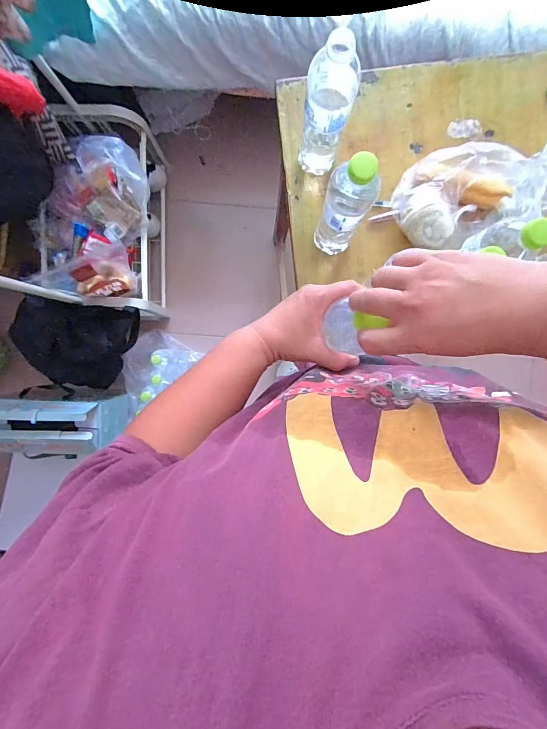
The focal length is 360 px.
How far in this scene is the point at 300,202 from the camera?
24.33 inches

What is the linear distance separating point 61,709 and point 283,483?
134 millimetres

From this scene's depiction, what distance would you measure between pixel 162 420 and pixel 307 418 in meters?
0.17

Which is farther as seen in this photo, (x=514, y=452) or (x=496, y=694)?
(x=514, y=452)

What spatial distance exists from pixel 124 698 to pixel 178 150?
1.65 m

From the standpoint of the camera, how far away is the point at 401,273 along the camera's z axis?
265 mm

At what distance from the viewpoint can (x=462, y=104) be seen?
2.000ft

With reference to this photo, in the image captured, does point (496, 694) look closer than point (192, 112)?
Yes

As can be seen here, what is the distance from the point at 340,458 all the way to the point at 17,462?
168.7 cm

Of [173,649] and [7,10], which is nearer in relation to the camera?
[173,649]

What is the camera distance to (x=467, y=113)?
61.2cm

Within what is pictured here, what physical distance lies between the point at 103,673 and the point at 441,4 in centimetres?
133.5

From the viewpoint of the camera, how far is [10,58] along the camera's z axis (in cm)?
85.4

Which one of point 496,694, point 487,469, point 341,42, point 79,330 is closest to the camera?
point 496,694

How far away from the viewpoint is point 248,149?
145.4 centimetres

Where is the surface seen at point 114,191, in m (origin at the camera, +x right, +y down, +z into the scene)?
(-0.485, -0.530, 1.098)

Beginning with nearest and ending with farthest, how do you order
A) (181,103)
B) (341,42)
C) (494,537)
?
(494,537) → (341,42) → (181,103)

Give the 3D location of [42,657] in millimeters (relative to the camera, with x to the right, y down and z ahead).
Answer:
(-95, 120, 147)

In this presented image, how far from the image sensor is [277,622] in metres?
0.16

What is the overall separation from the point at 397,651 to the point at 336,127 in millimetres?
549

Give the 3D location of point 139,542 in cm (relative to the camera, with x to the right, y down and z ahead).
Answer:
(-7.4, 9.8, 19.9)

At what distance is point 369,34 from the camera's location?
35.45 inches

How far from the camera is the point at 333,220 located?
1.587 feet
